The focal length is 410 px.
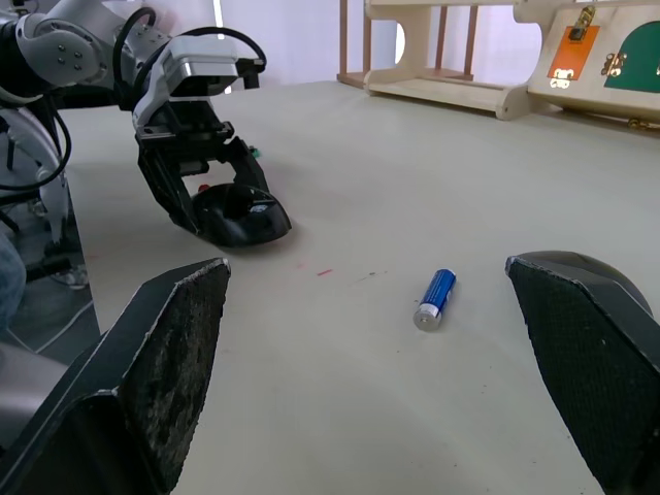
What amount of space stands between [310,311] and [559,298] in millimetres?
163

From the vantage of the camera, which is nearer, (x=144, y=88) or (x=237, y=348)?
(x=237, y=348)

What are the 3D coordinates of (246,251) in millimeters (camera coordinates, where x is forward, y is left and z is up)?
(295, 62, -6)

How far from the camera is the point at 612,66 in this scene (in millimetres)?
565

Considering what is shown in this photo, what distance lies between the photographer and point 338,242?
301 mm

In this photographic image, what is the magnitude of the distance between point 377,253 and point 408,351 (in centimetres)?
9.7

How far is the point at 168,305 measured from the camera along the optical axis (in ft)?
0.225

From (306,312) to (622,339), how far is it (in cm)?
17.9

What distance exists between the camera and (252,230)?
0.891 ft

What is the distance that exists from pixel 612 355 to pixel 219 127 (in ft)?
0.952

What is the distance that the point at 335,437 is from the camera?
0.160 meters

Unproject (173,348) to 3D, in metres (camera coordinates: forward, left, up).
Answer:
(0.069, 0.027, -0.018)

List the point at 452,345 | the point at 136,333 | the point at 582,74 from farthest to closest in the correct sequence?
the point at 582,74, the point at 452,345, the point at 136,333

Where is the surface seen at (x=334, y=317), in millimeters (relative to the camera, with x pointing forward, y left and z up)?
(226, -2, -42)

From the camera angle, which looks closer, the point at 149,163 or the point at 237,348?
the point at 237,348

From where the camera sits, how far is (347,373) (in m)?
0.190

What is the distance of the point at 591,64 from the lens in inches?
23.04

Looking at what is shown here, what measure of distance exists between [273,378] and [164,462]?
0.127m

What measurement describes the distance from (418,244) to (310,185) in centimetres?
14.7

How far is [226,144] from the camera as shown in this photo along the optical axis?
0.322 m

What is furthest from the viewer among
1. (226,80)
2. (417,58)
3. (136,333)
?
(417,58)

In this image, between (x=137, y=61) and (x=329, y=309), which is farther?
(x=137, y=61)

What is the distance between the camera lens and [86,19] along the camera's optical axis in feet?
1.045
